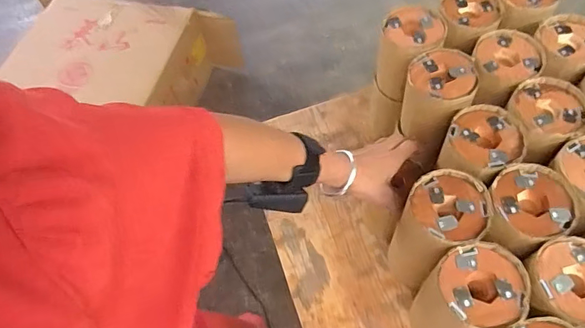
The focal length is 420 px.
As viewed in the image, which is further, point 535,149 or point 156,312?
point 535,149

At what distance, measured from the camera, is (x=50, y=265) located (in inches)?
6.16

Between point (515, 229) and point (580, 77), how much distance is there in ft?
0.804

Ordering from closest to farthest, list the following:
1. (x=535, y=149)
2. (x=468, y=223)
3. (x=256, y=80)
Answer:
(x=468, y=223) < (x=535, y=149) < (x=256, y=80)

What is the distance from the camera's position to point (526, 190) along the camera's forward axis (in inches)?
18.23

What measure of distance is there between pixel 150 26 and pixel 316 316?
38.81 inches

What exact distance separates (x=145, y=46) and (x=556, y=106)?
1.099 m

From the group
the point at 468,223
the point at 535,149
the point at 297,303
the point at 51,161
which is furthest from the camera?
the point at 297,303

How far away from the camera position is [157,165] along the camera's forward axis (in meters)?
0.270

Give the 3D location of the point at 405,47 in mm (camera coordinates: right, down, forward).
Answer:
(152, -156, 571)

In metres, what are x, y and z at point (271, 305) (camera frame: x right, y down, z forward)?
(-0.055, 0.372, 1.118)

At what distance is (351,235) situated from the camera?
67.1 centimetres

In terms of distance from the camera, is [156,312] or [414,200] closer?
[156,312]

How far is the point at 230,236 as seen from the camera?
114.5cm

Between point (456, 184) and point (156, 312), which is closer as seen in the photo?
point (156, 312)

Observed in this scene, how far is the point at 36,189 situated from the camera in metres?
0.157

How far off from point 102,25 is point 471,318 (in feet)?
4.257

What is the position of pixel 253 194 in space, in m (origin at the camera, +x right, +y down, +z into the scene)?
(-0.043, 0.033, 0.468)

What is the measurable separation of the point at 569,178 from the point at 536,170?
0.107 ft

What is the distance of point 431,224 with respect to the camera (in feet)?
1.468

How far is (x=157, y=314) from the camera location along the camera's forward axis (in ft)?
0.803

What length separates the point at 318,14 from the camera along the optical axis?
60.43 inches

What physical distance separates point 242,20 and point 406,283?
119.8cm
